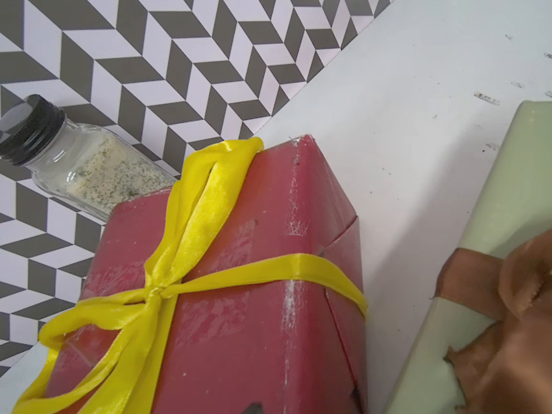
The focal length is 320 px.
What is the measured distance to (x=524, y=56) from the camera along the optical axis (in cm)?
21.1

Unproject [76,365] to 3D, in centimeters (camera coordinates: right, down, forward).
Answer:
(-8.8, 6.9, 17.1)

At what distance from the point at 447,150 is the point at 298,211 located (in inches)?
5.38

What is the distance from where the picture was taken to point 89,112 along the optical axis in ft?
1.087

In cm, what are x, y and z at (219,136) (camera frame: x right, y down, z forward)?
(-5.6, -7.3, 38.4)

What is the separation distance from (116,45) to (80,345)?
24.3 centimetres

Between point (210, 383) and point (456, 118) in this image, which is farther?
point (456, 118)

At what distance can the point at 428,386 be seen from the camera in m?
0.091

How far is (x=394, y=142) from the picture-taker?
241mm

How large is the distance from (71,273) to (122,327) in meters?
0.267

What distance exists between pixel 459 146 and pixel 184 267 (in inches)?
7.45

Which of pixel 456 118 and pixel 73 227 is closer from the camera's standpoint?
pixel 456 118

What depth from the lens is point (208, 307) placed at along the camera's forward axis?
5.64 inches

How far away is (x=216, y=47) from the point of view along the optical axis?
1.155 ft

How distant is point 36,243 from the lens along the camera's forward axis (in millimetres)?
364

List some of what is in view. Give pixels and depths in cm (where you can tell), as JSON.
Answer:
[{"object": "spice jar", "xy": [76, 160]}, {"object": "dark red box", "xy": [235, 319], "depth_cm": 13.1}]

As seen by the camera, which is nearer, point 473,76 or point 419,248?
point 419,248

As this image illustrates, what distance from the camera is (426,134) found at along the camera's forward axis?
0.227 m
